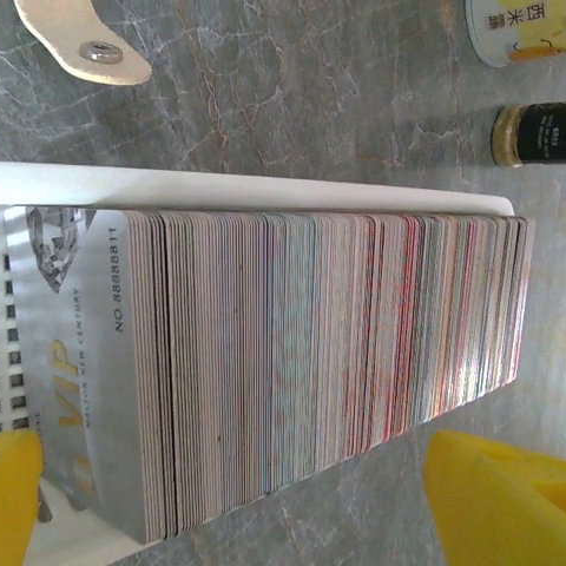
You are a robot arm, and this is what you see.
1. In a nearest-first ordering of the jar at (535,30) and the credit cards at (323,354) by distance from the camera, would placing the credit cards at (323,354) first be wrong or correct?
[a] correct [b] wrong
a
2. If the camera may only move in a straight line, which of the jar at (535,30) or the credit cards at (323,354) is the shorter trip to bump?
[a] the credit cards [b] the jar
a
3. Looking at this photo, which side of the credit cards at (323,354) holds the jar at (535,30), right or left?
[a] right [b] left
a
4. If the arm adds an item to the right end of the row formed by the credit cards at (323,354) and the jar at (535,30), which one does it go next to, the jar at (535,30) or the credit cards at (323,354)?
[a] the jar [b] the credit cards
a
